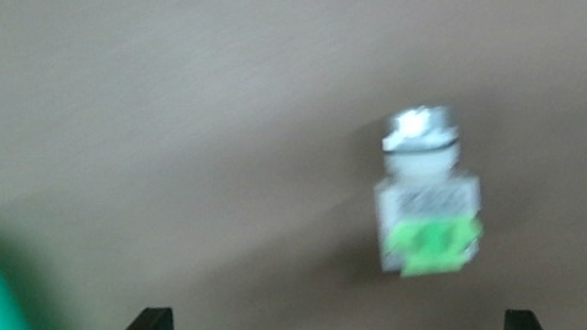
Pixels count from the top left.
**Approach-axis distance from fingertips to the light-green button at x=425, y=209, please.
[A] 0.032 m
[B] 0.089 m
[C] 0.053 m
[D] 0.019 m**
[C]

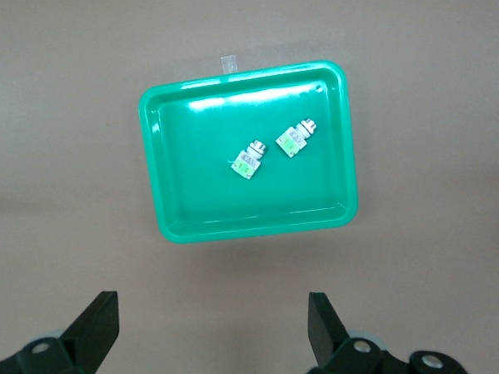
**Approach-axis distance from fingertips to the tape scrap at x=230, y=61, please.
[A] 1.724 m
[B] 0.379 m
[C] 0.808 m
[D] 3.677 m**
[B]

